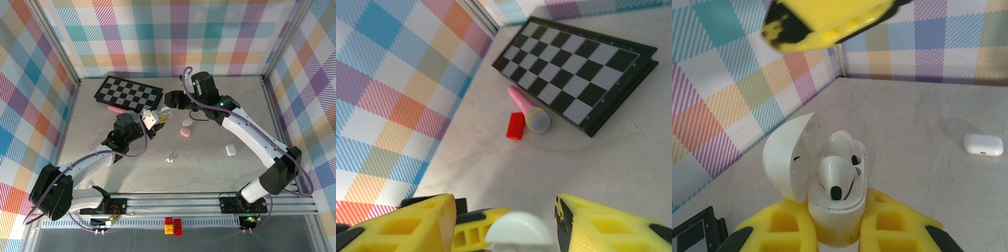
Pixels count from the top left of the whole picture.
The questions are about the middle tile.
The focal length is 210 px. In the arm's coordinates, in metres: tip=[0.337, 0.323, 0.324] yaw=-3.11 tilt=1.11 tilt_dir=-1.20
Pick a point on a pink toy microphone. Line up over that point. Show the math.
Pink toy microphone: pixel (528, 110)
Where the gripper would land: (619, 235)
Gap right in the picture ≈ -0.110 m
Gap up in the picture ≈ 0.250 m
Picture right, in the arm's axes = (cos(yaw), sin(yaw)) = (cos(-3.11), sin(-3.11)) = (-1.000, -0.032)
Picture up, in the arm's axes = (-sin(yaw), cos(yaw)) = (0.032, -1.000)
Move = gap right × picture right + gap up × picture up = -0.110 × (-1.000, -0.032) + 0.250 × (0.032, -1.000) = (0.118, -0.246) m
Target = tip + move = (0.337, 0.323) + (0.118, -0.246) = (0.455, 0.077) m
Length of the move = √(0.118² + (-0.246)²) = 0.273 m
Already lined up (within 0.02 m)? 0.273 ≥ 0.02, so no
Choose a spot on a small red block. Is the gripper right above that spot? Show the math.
Small red block: pixel (515, 126)
Where the gripper would land: (619, 235)
Gap right in the picture ≈ -0.155 m
Gap up in the picture ≈ 0.234 m
Picture right, in the arm's axes = (cos(yaw), sin(yaw)) = (cos(-3.11), sin(-3.11)) = (-1.000, -0.032)
Picture up, in the arm's axes = (-sin(yaw), cos(yaw)) = (0.032, -1.000)
Move = gap right × picture right + gap up × picture up = -0.155 × (-1.000, -0.032) + 0.234 × (0.032, -1.000) = (0.162, -0.229) m
Target = tip + move = (0.337, 0.323) + (0.162, -0.229) = (0.499, 0.094) m
Length of the move = √(0.162² + (-0.229)²) = 0.281 m
Lined up (within 0.02 m)? 0.281 ≥ 0.02, so no
